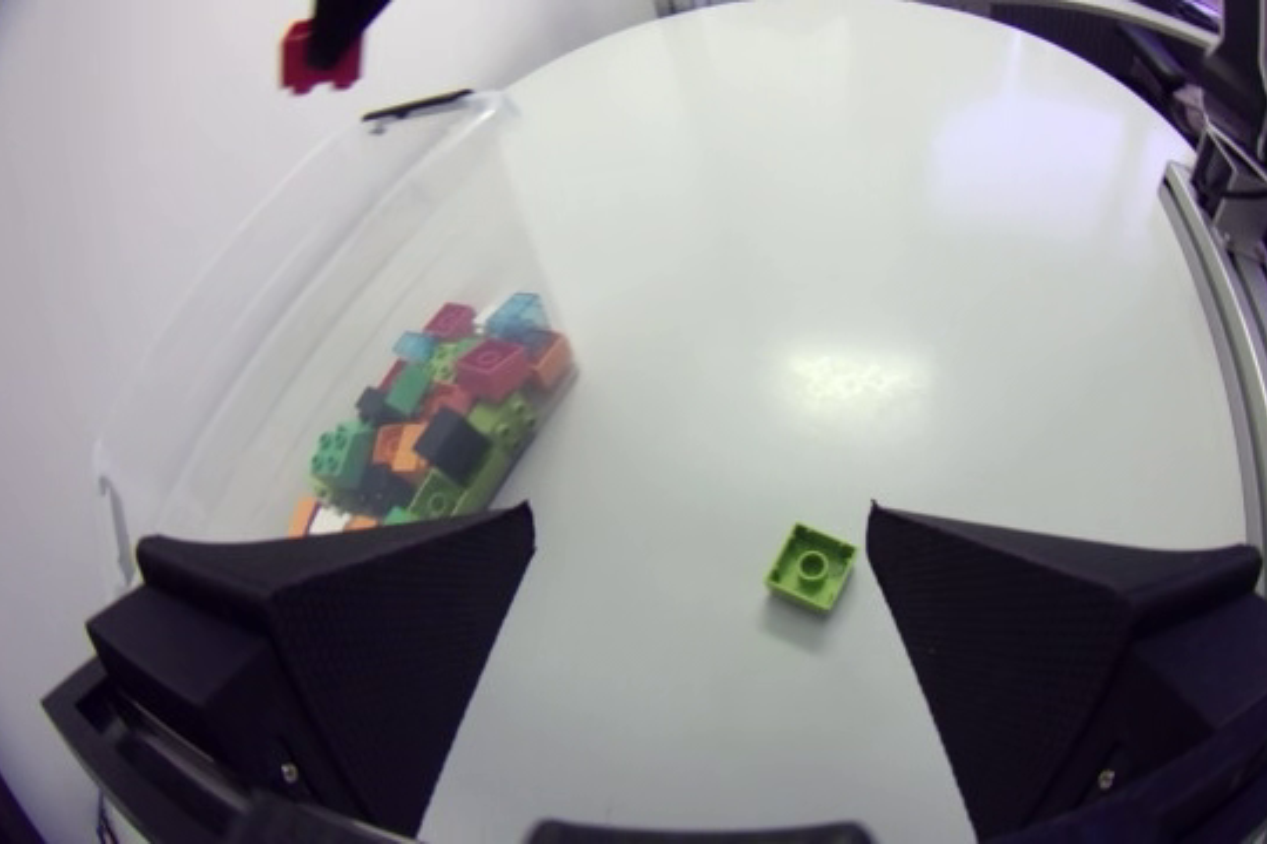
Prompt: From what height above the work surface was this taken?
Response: 25.0 centimeters

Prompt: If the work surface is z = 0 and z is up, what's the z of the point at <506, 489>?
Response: 0.0 centimeters

